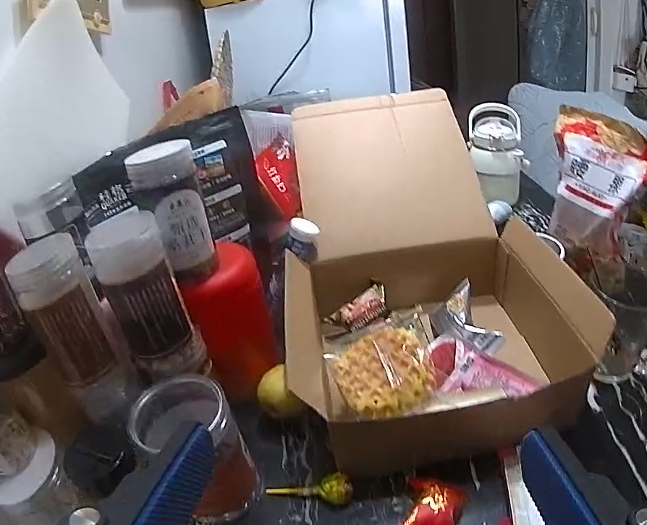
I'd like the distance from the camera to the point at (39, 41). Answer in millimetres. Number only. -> 392
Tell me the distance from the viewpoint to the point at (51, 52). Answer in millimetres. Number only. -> 420
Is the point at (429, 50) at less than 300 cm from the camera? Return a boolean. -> false
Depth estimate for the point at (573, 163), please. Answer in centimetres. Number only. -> 50.3
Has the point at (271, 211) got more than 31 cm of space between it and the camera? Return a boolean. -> true
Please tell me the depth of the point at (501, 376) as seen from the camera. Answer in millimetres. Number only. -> 399
